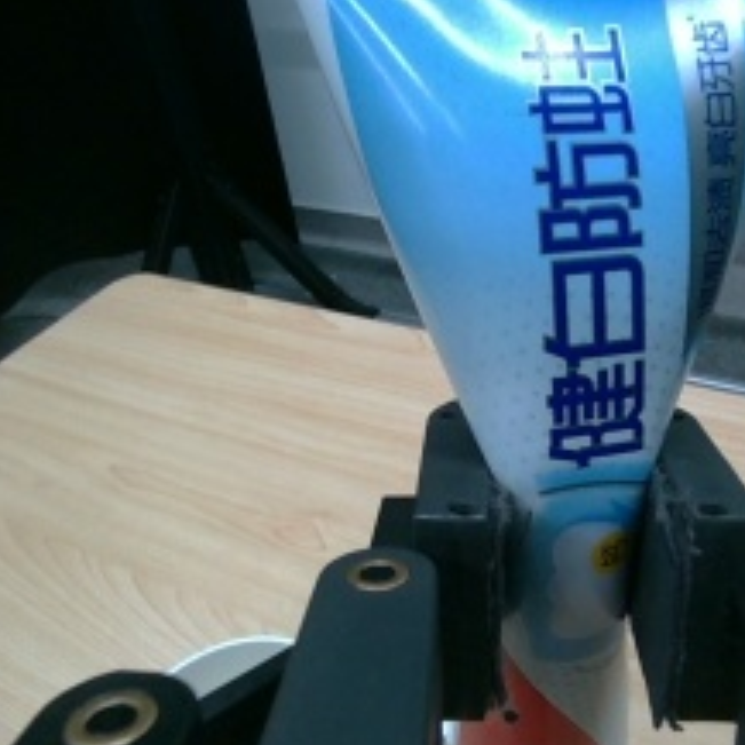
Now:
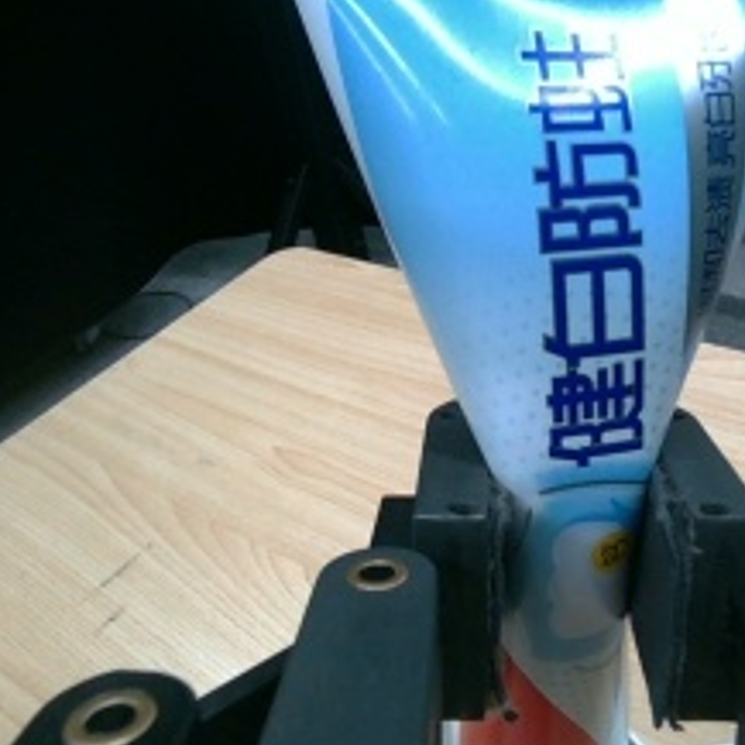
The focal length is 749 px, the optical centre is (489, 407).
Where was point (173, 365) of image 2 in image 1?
[12, 393]
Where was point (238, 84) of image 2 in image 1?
[99, 103]
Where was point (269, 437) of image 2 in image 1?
[105, 456]
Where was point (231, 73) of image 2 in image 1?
[91, 92]
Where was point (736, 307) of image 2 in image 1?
hidden
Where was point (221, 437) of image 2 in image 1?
[58, 459]
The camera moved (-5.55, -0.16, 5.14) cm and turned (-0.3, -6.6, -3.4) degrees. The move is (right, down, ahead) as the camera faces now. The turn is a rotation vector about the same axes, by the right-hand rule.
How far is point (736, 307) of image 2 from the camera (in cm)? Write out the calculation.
In image 1: hidden, so can't triangulate
Estimated depth ≈ 146.1 cm
